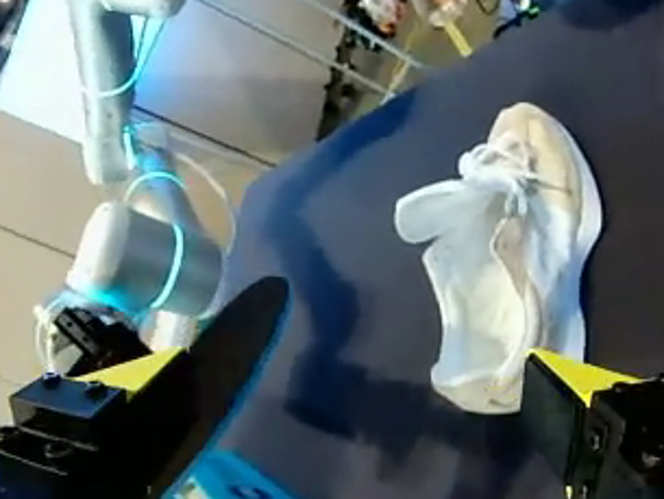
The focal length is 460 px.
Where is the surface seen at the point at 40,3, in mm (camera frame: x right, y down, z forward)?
(-1293, -995, 1485)

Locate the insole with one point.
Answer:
(238, 336)

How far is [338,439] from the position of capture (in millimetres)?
587

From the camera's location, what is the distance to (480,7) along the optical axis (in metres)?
1.811

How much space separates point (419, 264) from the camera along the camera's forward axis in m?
0.558

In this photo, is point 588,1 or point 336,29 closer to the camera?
point 588,1

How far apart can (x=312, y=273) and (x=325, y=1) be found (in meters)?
2.414

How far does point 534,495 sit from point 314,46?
8.835ft

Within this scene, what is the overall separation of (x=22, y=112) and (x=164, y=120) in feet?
2.458

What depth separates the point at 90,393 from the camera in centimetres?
6.9

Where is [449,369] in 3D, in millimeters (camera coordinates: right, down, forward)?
(84, 90, 323)

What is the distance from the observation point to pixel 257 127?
8.027 feet

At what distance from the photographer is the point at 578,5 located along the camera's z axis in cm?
41.8

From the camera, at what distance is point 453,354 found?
352 mm

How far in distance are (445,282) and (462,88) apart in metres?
0.324

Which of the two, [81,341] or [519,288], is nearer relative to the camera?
[81,341]

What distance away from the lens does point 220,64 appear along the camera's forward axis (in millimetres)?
2283

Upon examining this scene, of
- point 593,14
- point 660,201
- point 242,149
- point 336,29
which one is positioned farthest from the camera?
point 336,29
